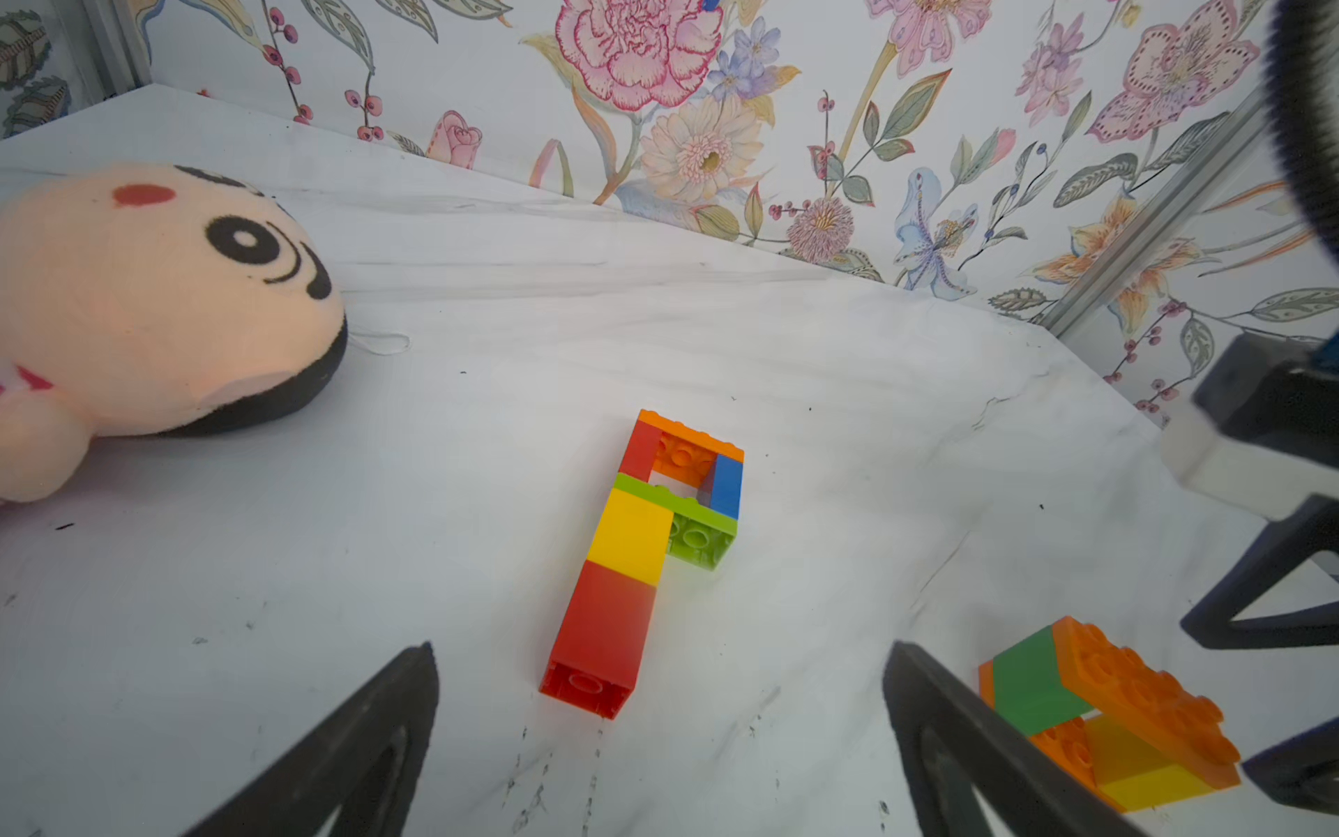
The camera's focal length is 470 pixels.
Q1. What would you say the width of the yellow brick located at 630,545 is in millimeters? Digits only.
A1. 31

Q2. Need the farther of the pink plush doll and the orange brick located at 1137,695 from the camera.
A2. orange brick

